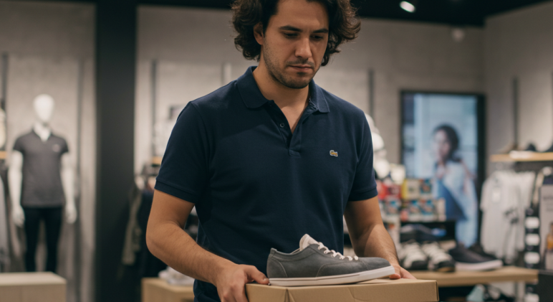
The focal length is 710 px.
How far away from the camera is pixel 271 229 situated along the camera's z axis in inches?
56.6

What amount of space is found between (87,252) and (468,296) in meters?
4.85

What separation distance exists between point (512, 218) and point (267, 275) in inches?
287

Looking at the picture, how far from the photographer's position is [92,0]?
7967 millimetres

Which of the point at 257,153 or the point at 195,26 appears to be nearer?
the point at 257,153

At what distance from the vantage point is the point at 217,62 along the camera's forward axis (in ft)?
27.6

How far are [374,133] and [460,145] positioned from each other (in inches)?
102

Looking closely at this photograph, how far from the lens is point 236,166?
1.45 metres

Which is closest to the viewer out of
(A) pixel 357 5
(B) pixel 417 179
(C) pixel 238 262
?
(C) pixel 238 262

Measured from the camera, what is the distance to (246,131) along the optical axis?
149cm

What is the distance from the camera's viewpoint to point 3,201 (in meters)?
7.10

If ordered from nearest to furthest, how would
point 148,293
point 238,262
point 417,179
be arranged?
point 238,262
point 148,293
point 417,179

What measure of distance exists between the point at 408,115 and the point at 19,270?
16.5 feet

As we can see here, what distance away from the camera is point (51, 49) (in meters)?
7.86

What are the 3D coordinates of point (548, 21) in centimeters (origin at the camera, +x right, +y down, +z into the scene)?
(336, -160, 865)

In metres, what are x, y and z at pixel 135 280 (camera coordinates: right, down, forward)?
(-1.48, 1.36, 7.45)

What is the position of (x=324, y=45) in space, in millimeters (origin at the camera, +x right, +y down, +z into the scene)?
(102, -225, 1511)

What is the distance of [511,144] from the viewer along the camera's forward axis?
8628 millimetres

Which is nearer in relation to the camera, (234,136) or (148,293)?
(234,136)

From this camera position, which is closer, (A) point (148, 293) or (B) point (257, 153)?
(B) point (257, 153)

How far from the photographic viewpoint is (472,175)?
9.39m

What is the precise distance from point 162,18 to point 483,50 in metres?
4.47

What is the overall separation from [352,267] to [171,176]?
41 centimetres
